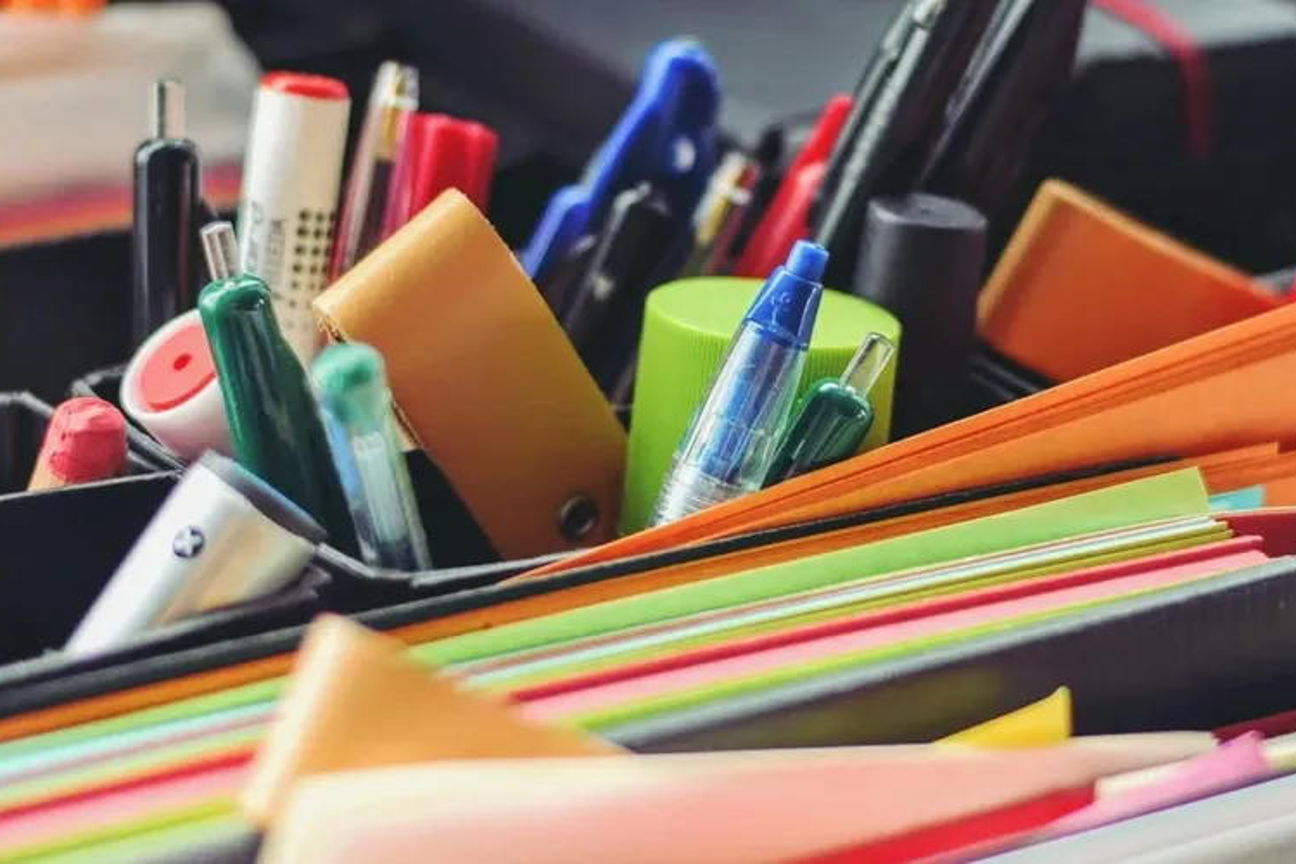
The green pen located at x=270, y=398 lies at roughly 23 inches from the camera.
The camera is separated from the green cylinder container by 24 inches.
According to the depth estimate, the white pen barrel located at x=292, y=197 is 26 inches from the camera.
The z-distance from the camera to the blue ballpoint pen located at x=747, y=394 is 23 inches.
